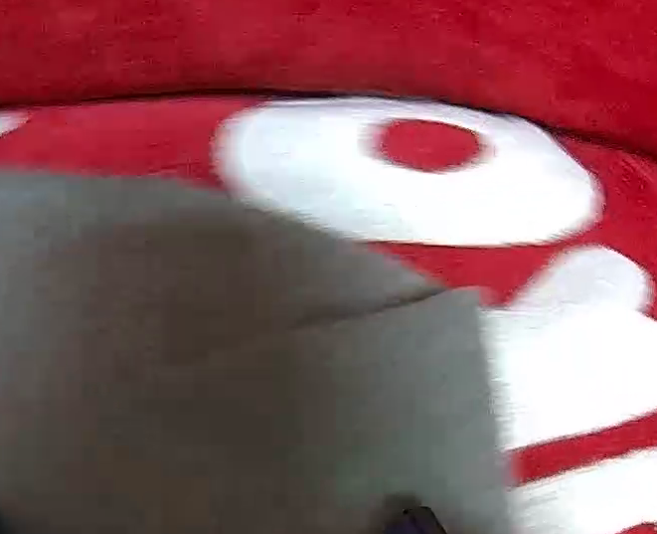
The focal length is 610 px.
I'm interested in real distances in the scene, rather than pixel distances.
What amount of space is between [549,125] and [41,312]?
18.7 centimetres

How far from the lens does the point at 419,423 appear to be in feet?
0.412

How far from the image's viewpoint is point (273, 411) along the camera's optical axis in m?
0.124

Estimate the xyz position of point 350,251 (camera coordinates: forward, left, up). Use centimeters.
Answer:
(15.6, -0.6, 0.4)

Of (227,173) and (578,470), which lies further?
(227,173)

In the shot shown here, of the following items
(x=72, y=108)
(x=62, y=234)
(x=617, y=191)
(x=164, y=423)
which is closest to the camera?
(x=164, y=423)

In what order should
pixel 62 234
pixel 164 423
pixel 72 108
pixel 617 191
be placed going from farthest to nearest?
1. pixel 617 191
2. pixel 72 108
3. pixel 62 234
4. pixel 164 423

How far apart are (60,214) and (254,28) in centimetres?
7.5

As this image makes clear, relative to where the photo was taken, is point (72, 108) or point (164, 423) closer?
point (164, 423)

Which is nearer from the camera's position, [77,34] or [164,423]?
[164,423]

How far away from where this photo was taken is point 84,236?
149 mm

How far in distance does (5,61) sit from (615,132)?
0.696 ft

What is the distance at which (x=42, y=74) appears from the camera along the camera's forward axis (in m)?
0.167

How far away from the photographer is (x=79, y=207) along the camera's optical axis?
0.154m

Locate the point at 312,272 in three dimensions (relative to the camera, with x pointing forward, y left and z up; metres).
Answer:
(0.150, 0.004, -0.001)

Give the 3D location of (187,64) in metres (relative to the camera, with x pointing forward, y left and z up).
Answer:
(0.173, 0.039, 0.061)

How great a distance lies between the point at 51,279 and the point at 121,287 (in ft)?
0.061

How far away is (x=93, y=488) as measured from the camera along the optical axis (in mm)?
108

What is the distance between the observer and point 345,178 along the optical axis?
174 millimetres

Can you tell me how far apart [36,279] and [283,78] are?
3.75 inches

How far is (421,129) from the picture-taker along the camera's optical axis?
192 mm

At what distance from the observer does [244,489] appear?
112mm

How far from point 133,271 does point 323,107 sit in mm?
81
